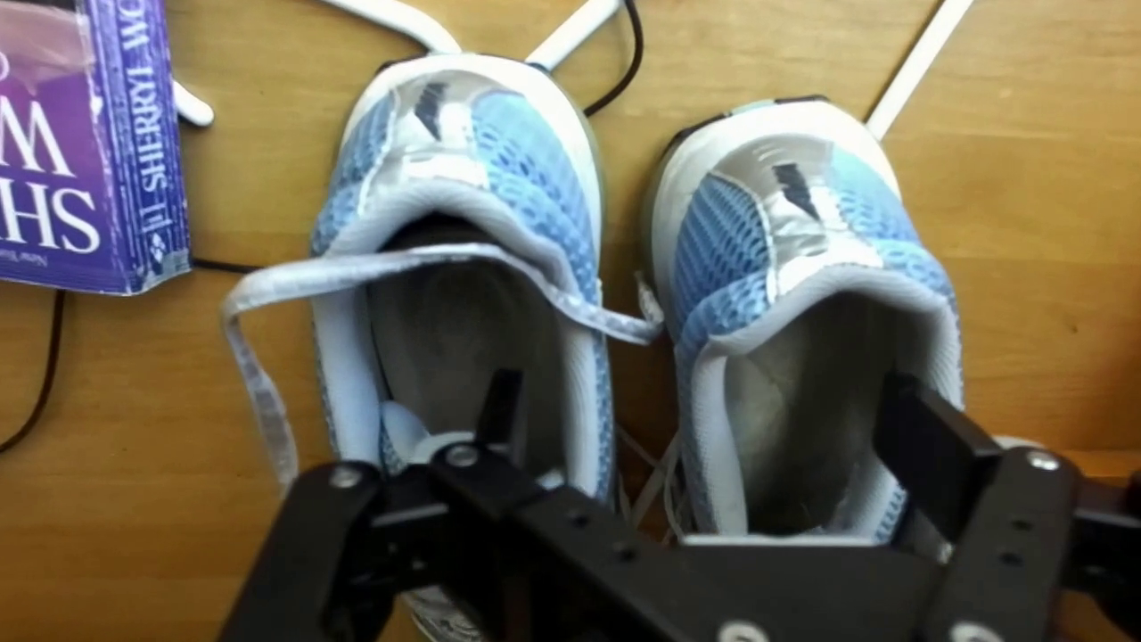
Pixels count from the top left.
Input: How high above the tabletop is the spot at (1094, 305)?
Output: about 0.0 in
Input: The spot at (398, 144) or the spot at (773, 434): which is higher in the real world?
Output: the spot at (398, 144)
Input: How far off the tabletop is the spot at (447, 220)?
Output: about 4.0 in
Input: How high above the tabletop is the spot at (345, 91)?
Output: about 0.0 in
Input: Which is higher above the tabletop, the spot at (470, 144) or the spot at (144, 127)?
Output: the spot at (470, 144)
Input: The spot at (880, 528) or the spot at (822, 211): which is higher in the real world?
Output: the spot at (880, 528)
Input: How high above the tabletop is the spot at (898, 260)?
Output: about 4.0 in
